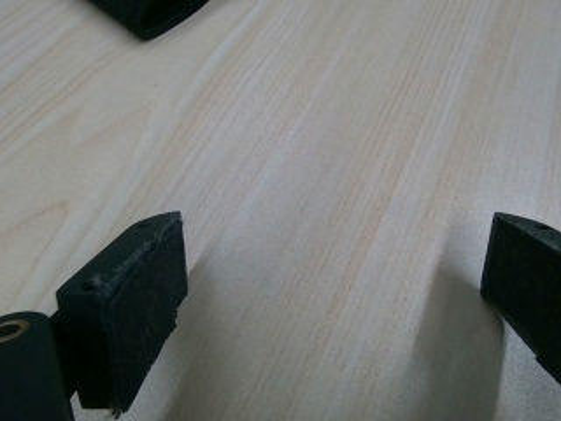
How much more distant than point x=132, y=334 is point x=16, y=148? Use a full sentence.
The depth of point x=16, y=148 exceeds that of point x=132, y=334 by 2.5 inches.
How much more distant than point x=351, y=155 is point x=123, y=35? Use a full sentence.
The depth of point x=123, y=35 exceeds that of point x=351, y=155 by 1.2 inches.
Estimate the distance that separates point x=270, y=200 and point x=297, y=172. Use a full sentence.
The distance from point x=270, y=200 to point x=297, y=172 is 0.5 inches.
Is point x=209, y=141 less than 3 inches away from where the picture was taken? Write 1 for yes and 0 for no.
0
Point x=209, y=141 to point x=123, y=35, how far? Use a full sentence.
The vector from point x=209, y=141 to point x=123, y=35 has a length of 2.6 inches.
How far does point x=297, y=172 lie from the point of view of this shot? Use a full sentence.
From where the picture was taken, point x=297, y=172 is about 4.8 inches away.
